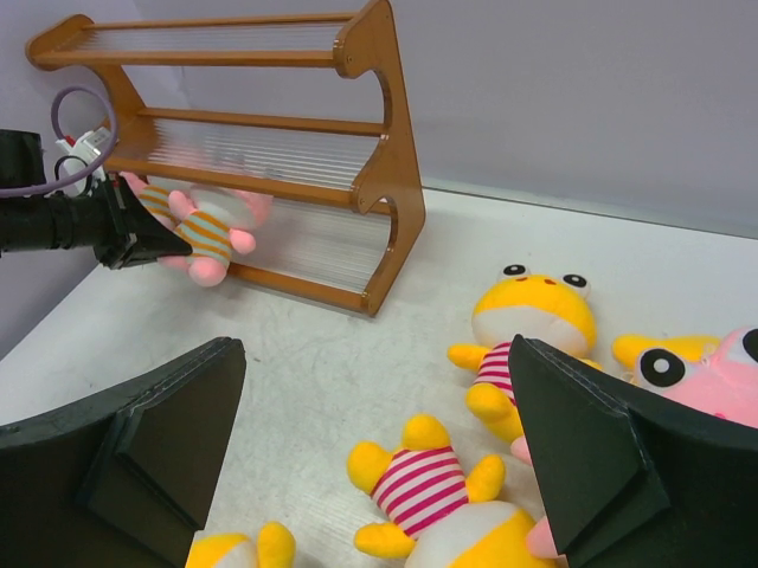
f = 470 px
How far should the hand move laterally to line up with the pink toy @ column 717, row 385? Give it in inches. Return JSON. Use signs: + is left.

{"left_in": -9.0}

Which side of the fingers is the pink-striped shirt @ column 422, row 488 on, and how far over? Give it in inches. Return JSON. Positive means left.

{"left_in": -1.6}

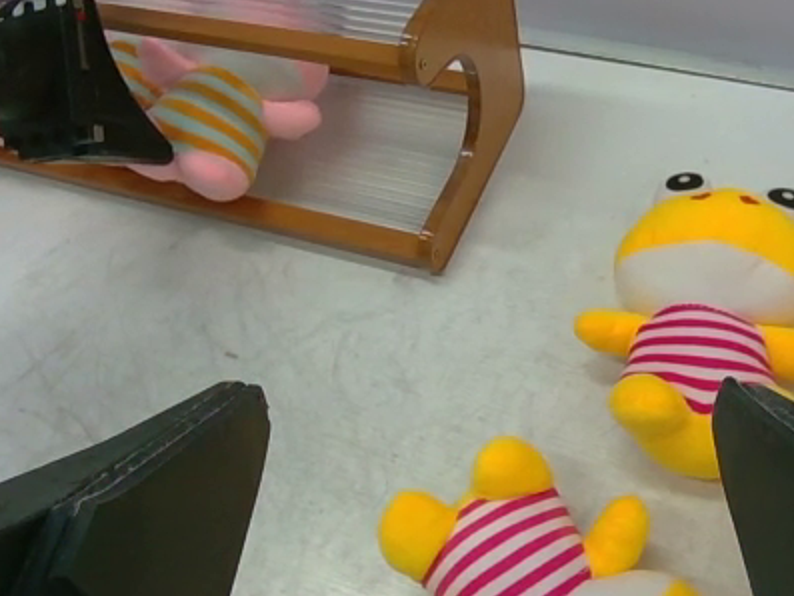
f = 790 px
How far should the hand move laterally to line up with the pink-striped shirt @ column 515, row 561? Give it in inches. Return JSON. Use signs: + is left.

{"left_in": -0.6}

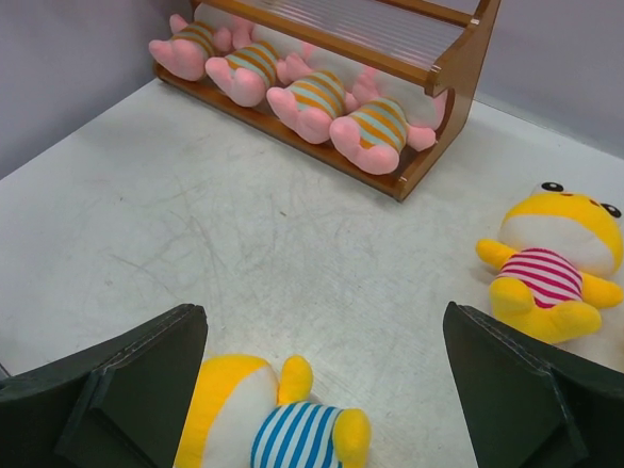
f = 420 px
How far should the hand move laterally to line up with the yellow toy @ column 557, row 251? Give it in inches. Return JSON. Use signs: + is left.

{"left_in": -9.4}

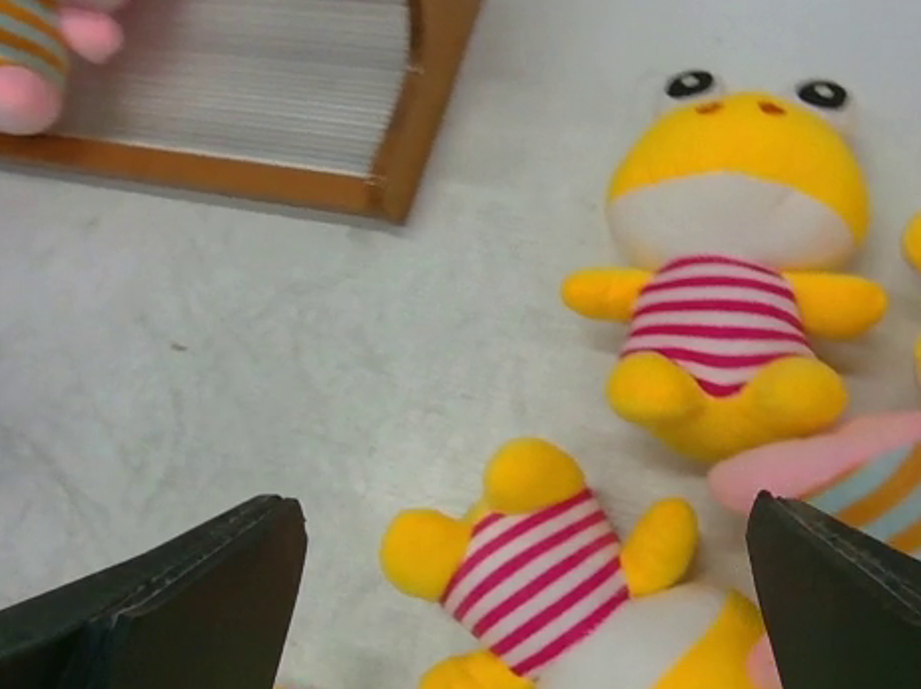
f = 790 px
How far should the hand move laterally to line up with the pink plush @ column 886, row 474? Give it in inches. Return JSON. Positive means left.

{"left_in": -5.2}

